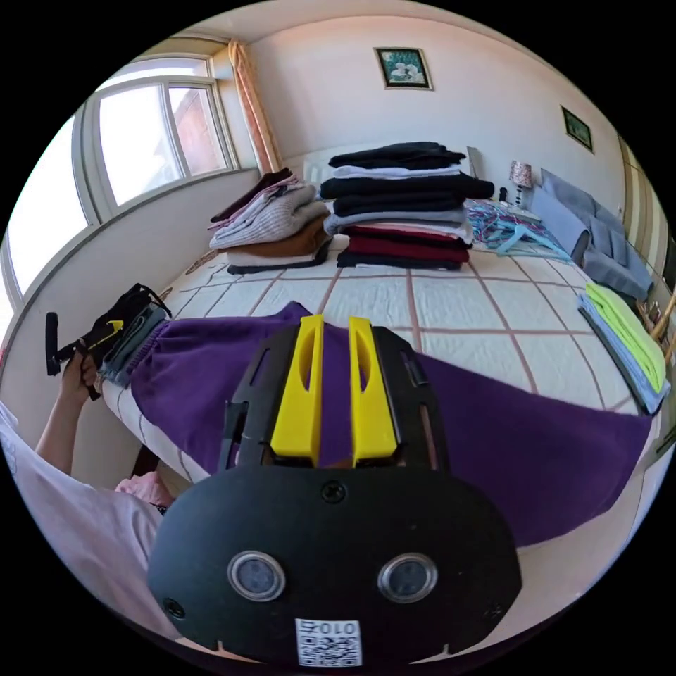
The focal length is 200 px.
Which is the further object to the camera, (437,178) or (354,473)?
(437,178)

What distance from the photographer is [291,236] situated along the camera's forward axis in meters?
0.496

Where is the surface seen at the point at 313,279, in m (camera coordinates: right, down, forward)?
(-0.066, -0.171, 0.493)

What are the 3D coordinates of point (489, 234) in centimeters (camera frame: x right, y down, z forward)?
(54.1, -40.2, 52.7)

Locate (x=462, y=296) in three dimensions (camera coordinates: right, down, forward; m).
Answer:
(0.258, -0.105, 0.362)

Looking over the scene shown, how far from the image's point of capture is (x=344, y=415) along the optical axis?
22.0cm

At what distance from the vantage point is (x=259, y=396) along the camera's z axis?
2.91 inches

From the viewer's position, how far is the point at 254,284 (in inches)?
21.57

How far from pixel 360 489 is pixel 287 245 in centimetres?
57.9

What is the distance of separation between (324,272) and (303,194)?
0.275 meters

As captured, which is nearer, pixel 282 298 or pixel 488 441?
pixel 488 441

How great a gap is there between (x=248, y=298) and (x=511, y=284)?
681mm

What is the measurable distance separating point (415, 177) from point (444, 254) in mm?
188

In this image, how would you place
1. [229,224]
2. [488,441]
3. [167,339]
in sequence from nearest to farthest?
1. [488,441]
2. [167,339]
3. [229,224]

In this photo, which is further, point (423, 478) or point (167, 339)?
point (167, 339)

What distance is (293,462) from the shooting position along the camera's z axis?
0.198ft

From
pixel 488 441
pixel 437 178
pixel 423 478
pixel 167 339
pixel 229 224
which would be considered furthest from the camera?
pixel 229 224

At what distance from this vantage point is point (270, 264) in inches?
22.25

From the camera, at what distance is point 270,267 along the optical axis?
0.575 meters

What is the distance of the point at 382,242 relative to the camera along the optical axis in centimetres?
43.5

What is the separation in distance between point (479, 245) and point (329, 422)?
72.5cm

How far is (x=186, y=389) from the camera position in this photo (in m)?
0.268

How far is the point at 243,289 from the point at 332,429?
1.663 feet
